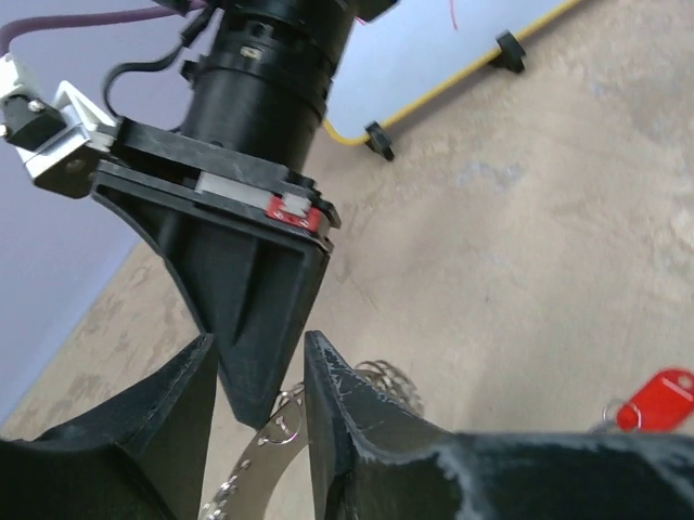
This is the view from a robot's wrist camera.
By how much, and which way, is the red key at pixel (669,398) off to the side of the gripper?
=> 20.8 centimetres to the right
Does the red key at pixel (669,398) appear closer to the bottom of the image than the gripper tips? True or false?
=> true
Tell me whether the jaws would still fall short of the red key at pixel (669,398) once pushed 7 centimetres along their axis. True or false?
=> false
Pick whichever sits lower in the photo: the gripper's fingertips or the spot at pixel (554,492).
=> the spot at pixel (554,492)
